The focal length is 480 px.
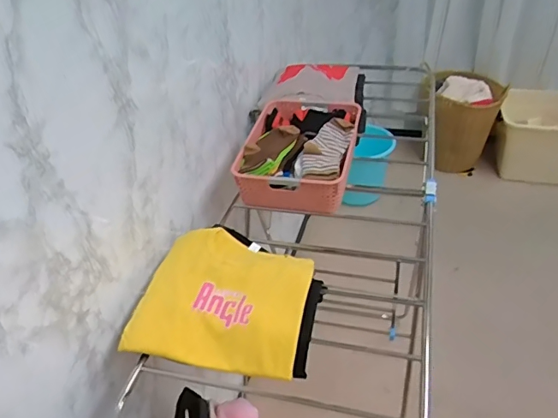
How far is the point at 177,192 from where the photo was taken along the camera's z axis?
40.77 inches

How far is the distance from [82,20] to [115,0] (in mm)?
89

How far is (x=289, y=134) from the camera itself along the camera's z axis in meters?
1.179

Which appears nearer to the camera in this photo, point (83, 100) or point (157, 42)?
point (83, 100)

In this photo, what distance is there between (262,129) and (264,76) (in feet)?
1.168

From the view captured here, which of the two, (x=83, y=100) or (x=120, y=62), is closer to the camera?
(x=83, y=100)

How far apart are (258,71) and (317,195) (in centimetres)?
57.4

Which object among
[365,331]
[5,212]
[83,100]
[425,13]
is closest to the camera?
[5,212]

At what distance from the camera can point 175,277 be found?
0.866 meters

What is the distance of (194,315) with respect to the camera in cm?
80.4

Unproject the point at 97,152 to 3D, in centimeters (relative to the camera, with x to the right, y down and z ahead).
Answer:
(-28.4, -8.9, 75.0)

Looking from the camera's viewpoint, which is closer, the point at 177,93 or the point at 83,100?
the point at 83,100

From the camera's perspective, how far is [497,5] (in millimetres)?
2487

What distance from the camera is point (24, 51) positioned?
598 mm

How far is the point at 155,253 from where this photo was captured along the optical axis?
3.203 feet

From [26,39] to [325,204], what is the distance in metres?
0.649

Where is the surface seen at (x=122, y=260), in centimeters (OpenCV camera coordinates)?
(-27.9, 9.3, 85.8)

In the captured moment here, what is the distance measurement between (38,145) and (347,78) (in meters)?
1.080

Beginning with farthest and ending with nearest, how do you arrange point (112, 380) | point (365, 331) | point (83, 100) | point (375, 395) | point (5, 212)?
1. point (375, 395)
2. point (365, 331)
3. point (112, 380)
4. point (83, 100)
5. point (5, 212)

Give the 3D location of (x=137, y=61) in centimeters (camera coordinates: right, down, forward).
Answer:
(-24.7, -25.8, 83.7)

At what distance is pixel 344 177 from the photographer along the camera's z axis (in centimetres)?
104.0

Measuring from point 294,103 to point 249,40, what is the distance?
0.223 metres

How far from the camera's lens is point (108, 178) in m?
0.789
